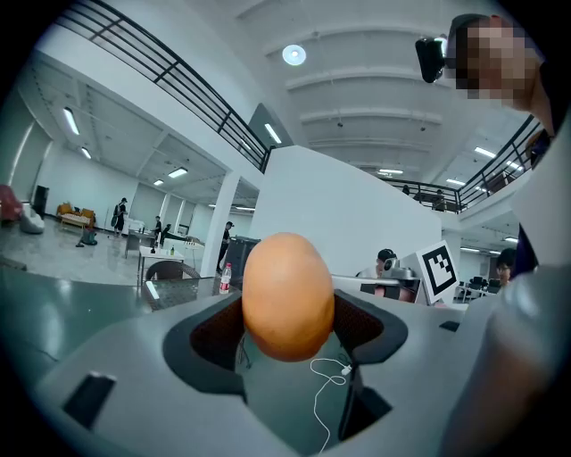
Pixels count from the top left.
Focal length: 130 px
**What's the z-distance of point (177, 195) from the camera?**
~5.18 m.

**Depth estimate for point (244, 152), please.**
~2.93 m.

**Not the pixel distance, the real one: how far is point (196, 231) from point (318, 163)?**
~6.16 m.

